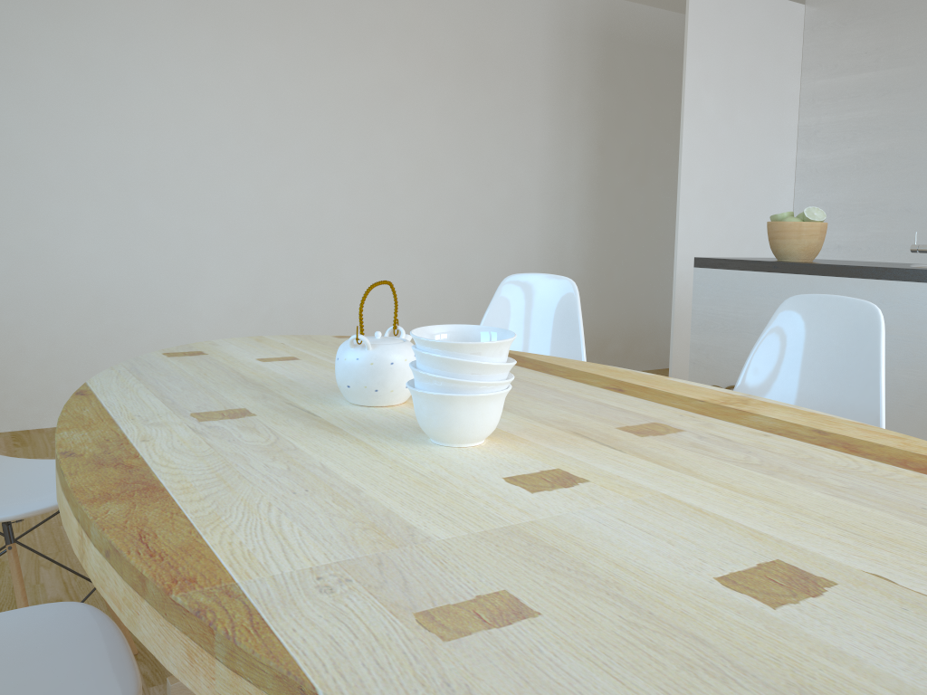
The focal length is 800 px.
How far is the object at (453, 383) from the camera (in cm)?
114.9
